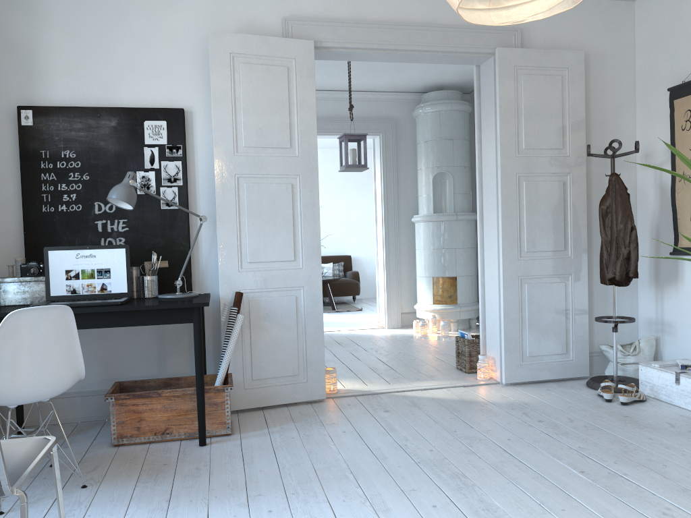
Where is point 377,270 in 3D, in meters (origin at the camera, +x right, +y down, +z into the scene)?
(0.40, 0.00, 7.47)

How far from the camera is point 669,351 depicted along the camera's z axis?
420 centimetres

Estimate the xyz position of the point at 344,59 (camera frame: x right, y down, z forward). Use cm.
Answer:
(-1, -146, 415)

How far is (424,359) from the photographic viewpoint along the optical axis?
5.24m

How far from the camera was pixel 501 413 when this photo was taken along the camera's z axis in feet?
11.7

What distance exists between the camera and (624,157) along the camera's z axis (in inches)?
174

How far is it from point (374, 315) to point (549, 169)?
15.6ft

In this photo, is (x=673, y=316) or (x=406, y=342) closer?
(x=673, y=316)

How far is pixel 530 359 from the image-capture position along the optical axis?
4238 millimetres

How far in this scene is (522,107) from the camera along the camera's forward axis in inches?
164

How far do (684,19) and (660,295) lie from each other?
6.09ft

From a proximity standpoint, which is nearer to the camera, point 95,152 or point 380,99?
point 95,152

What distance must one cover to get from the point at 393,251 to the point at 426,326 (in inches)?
43.5

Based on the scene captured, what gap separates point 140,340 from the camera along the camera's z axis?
375cm

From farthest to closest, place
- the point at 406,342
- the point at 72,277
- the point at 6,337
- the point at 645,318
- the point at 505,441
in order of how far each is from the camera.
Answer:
the point at 406,342, the point at 645,318, the point at 72,277, the point at 505,441, the point at 6,337

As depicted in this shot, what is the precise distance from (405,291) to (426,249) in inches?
27.3

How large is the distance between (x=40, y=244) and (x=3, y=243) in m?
0.23

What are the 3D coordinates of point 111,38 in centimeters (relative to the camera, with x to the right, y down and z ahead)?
(-143, -141, 366)

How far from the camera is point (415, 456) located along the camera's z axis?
9.47ft

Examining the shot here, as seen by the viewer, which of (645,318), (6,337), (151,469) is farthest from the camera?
(645,318)

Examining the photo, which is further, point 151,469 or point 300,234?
point 300,234

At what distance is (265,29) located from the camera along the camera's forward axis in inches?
152

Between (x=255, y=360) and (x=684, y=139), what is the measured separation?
315cm
